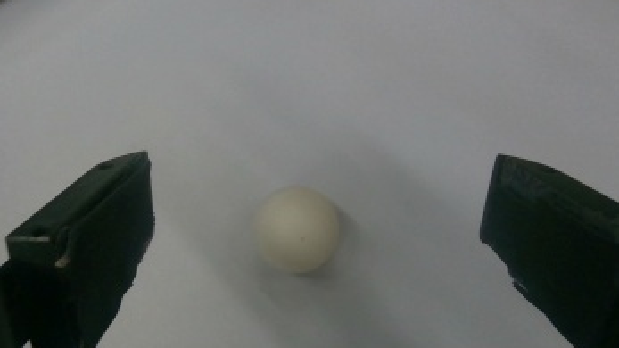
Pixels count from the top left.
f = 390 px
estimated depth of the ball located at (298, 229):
167 millimeters
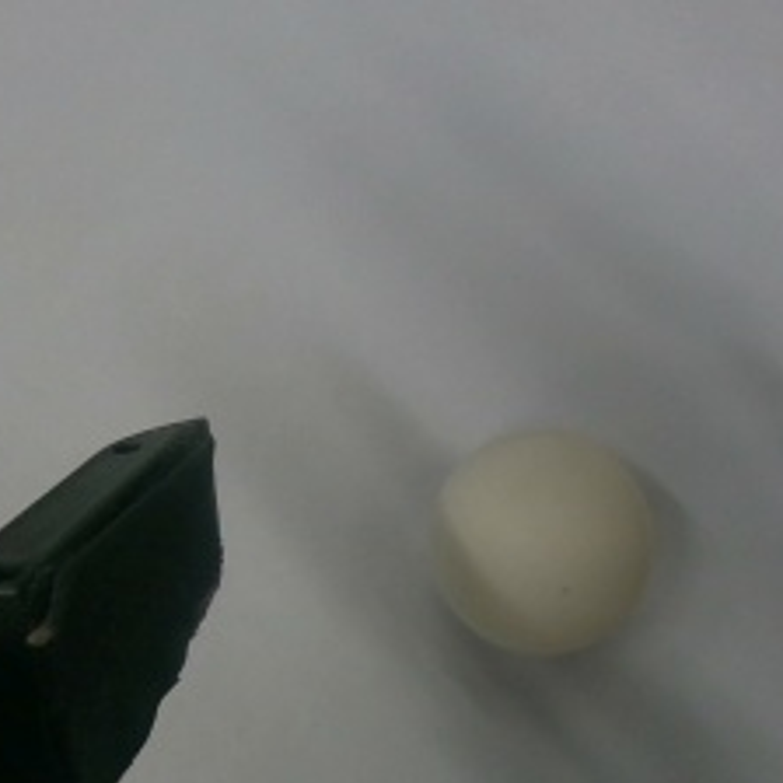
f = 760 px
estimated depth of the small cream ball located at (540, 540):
121 millimeters
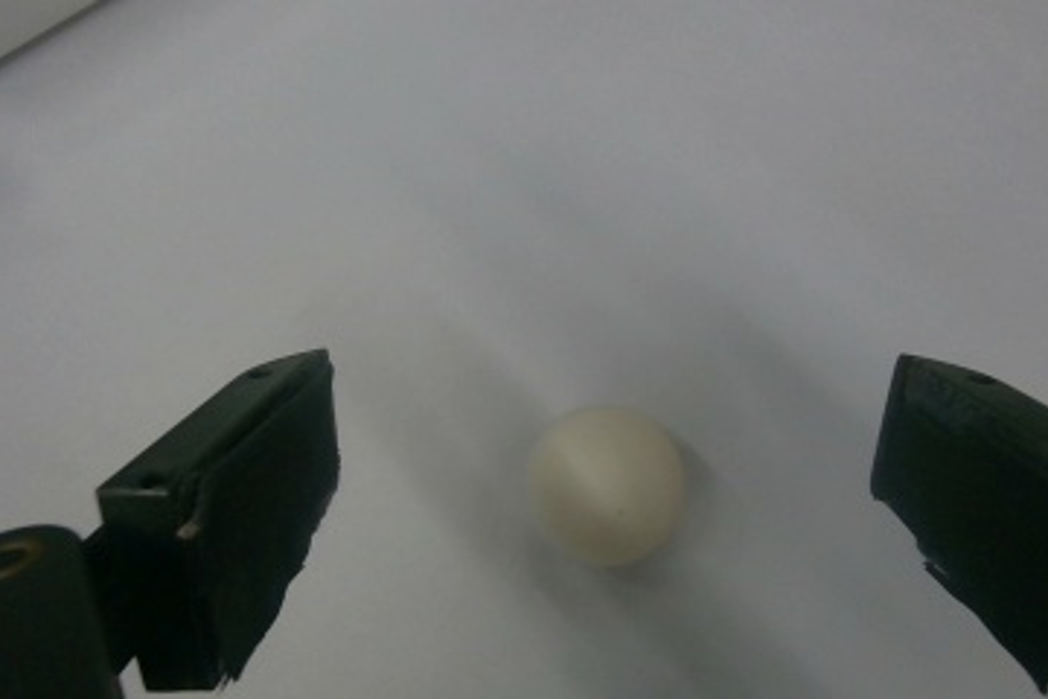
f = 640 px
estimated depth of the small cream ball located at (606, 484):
145 millimeters
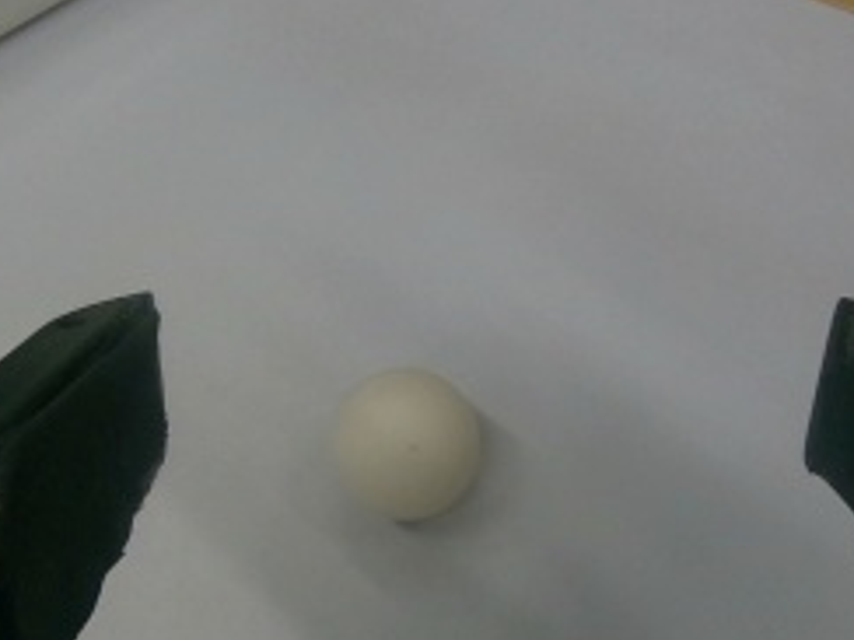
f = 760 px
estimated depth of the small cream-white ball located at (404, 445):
187 millimeters
